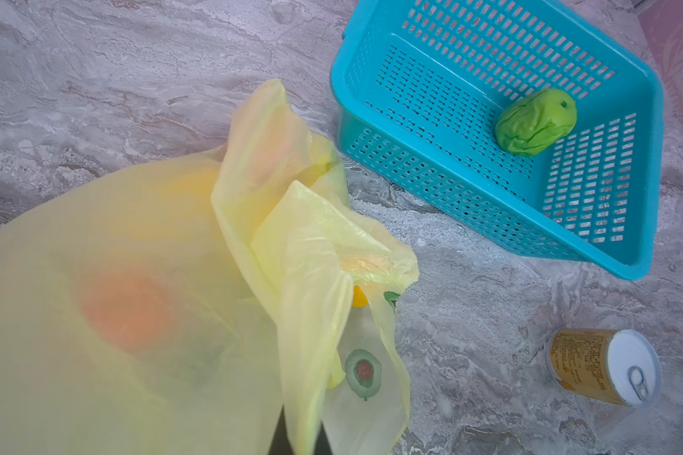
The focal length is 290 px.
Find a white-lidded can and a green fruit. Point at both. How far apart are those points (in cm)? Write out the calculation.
White-lidded can: pixel (604, 364), depth ≈ 29.7 cm
Green fruit: pixel (539, 119), depth ≈ 34.2 cm
Difference across the image ≈ 26.0 cm
Depth difference = 34.2 - 29.7 = 4.5 cm
Straight-line distance = sqrt(difference across the image^2 + depth difference^2) = sqrt(26.0^2 + 4.5^2) = 26.4 cm
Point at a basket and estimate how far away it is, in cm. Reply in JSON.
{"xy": [438, 61], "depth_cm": 40.0}
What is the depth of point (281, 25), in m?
0.36
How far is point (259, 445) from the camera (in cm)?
26.5
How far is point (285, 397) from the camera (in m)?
0.09
